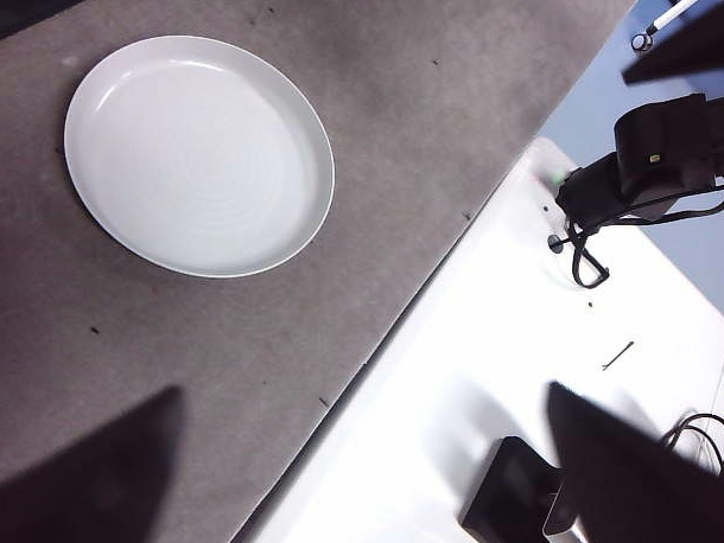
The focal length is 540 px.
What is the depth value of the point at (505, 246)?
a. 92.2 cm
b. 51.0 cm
b. 51.0 cm
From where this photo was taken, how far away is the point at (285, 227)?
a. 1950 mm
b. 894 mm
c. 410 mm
c. 410 mm
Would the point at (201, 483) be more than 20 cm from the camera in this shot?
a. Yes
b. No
a. Yes
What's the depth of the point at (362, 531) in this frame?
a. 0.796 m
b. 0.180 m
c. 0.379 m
c. 0.379 m
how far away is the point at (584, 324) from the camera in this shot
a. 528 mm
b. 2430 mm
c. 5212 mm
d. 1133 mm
a. 528 mm
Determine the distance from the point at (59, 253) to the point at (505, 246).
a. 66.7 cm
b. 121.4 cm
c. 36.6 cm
c. 36.6 cm
